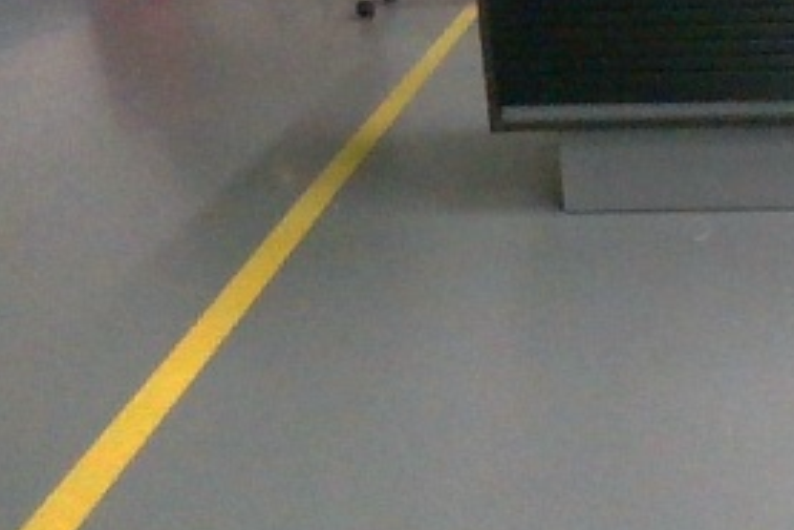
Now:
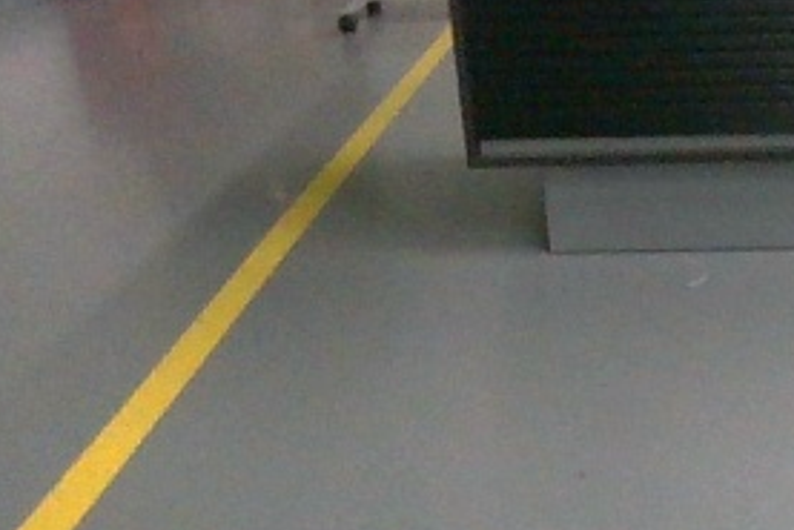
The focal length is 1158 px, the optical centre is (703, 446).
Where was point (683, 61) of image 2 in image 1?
[690, 33]
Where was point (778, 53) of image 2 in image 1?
[777, 25]
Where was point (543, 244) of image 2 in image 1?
[558, 205]
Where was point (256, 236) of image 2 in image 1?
[291, 199]
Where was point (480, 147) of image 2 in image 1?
[501, 112]
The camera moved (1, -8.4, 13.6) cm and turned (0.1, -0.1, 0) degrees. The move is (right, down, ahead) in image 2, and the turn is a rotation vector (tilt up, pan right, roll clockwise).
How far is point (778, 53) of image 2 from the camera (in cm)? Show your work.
In image 1: (777, 25)
Lens distortion: small
Corrected for the turn = (777, 25) rotated by (-0.1, 0.1, 0) degrees = (779, 27)
Parallax in y = 27 - 53 = -26 px
Pixels from centre = 27 - 446 = -419 px
Depth = (focal length * move down - pixels from centre * move ahead) / parallax = (1158 * (-8.4) - (-419) * 13.6) / (-26) = (-9727.2 - (-5698.4)) / (-26) = -4028.8 / (-26) = 155.0 cm
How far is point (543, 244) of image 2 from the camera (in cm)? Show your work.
In image 1: (558, 205)
Lens distortion: small
Corrected for the turn = (558, 205) rotated by (-0.1, 0.1, 0) degrees = (560, 207)
Parallax in y = 207 - 244 = -37 px
Pixels from centre = 207 - 446 = -239 px
Depth = (focal length * move down - pixels from centre * move ahead) / parallax = (1158 * (-8.4) - (-239) * 13.6) / (-37) = (-9727.2 - (-3250.4)) / (-37) = -6476.8 / (-37) = 175.0 cm
